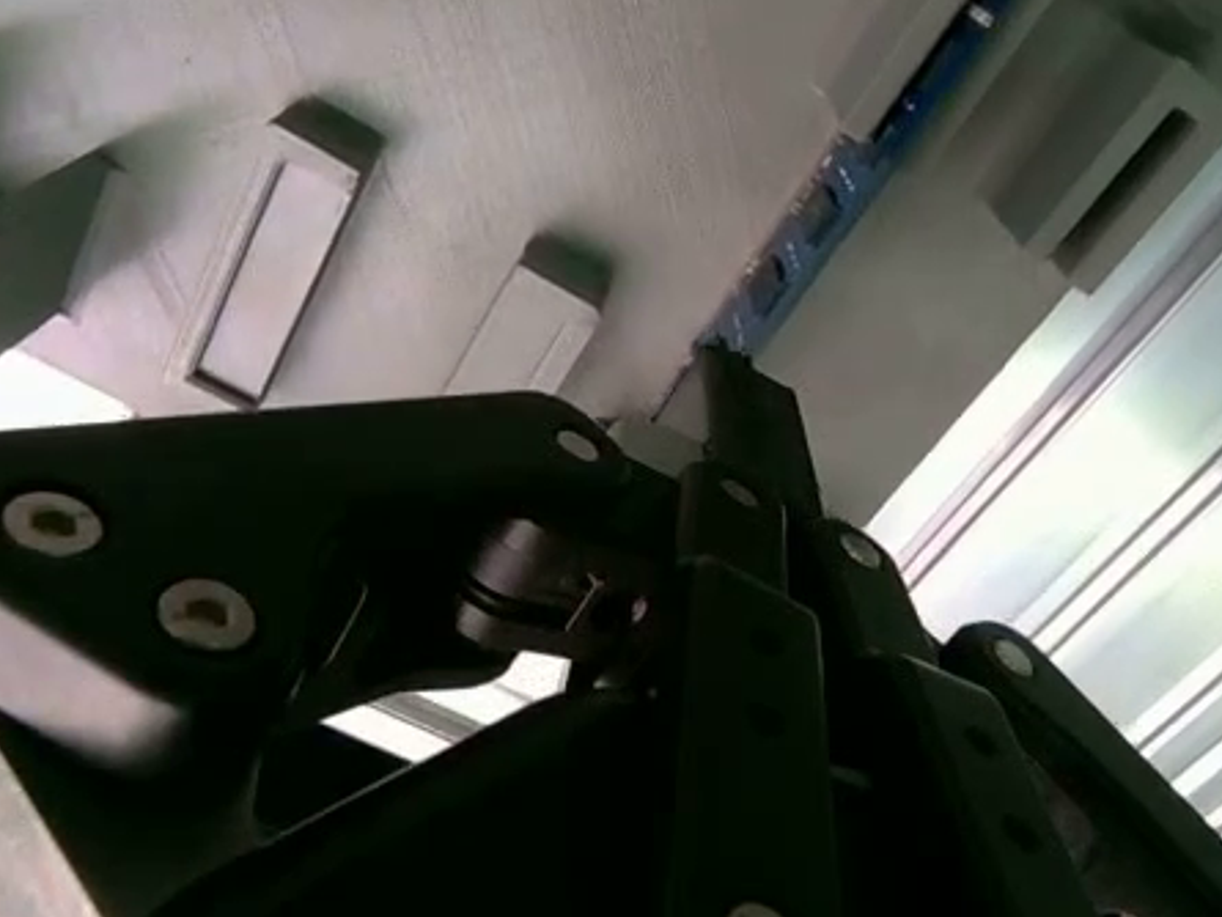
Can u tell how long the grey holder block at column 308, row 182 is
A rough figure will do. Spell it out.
Six centimetres.
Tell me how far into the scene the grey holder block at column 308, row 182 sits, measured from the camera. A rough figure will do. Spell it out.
Nineteen centimetres.
